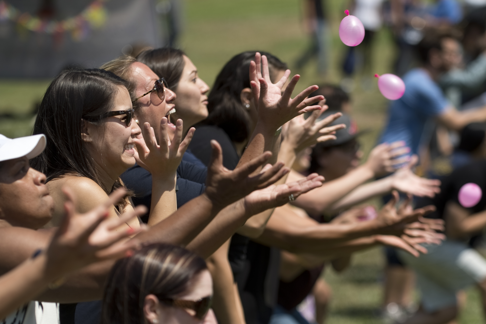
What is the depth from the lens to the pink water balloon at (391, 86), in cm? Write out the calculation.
Edge pixels: (378, 86), (405, 86)
Real size across the view ~ 12.7 cm
Size in pixels = 405 - 378 = 27 px
Focal length ~ 1150 px
Depth = focal length * real size / size in pixels = 1150 * 12.7 / 27 = 540.9 cm
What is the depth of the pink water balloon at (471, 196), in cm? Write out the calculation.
Edge pixels: (470, 182), (470, 207)
Real size across the view ~ 17.6 cm
Size in pixels = 207 - 182 = 25 px
Depth = focal length * real size / size in pixels = 1150 * 17.6 / 25 = 809.6 cm
